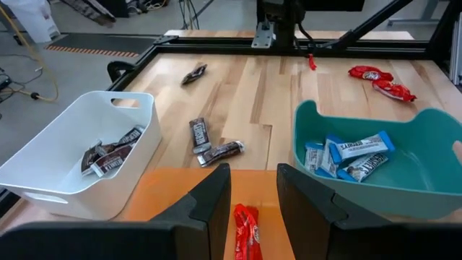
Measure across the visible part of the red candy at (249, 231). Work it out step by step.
True size ~ 2.6 cm
Edge pixels: (236, 232), (258, 231)
Size in pixels = sqrt((258 - 236)**2 + (232 - 231)**2) = 22 px
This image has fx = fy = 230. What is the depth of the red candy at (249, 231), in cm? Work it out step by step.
Depth = focal length * true size / size in pixels = 230 * 2.6 / 22 = 27.2 cm
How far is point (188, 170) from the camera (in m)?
0.290
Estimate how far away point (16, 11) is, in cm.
293.6
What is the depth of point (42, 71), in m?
2.615
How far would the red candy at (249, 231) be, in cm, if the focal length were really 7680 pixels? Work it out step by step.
Depth = focal length * true size / size in pixels = 7680 * 2.6 / 22 = 907.6 cm
